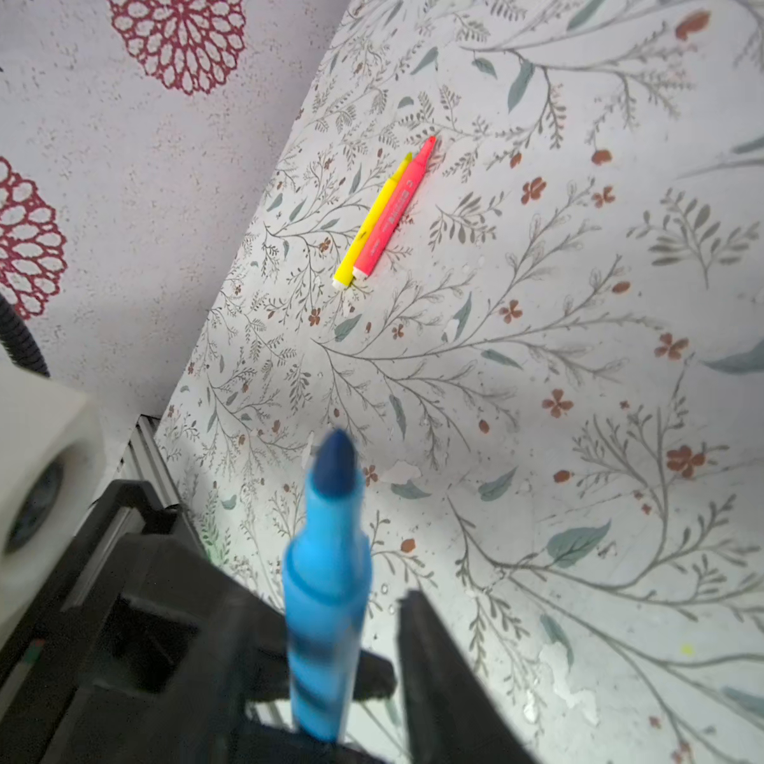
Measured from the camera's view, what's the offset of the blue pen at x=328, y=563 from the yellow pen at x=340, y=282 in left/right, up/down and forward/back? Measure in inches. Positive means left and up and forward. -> (+0.5, -4.0, -12.4)
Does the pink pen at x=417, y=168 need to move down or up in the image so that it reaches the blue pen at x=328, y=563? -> down
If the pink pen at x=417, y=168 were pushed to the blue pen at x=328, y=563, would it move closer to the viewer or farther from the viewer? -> closer
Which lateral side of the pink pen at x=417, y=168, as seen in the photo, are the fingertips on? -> left
